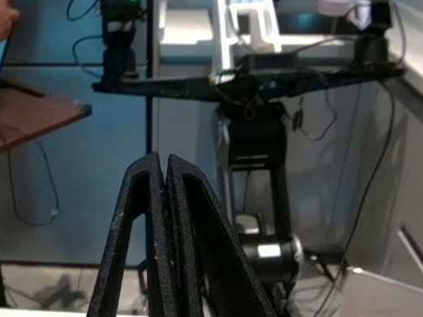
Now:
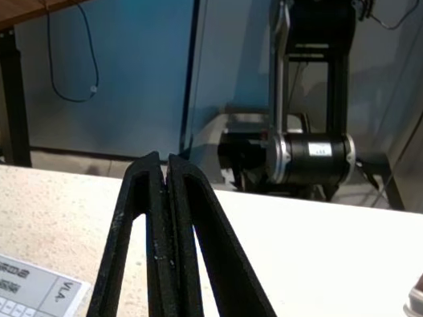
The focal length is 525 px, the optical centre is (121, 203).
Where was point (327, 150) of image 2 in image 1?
[275, 251]
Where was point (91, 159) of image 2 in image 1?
[62, 269]
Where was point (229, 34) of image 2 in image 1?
[181, 146]
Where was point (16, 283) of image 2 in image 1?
out of view
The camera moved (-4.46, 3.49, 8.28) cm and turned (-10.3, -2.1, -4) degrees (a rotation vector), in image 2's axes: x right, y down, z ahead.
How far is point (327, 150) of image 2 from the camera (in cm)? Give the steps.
Match in image 1: (275, 251)
Lens distortion: small
Without the rotation = (275, 251) rotated by (10.3, 2.1, 4) degrees = (295, 168)
Parallax in x = 295 − 327 = -32 px
Pixels from centre = 295 − 121 = 174 px
Depth = (focal length × move right − pixels from centre × move ahead) / parallax = (525 × (-4.46) − 174 × 8.28) / (-32) = (-2341.5 − 1440.72) / (-32) = -3782.22 / (-32) = 118.2 cm
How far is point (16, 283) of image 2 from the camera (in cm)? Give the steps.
Match in image 1: out of view, so can't triangulate
Depth by eye ≈ 41.8 cm
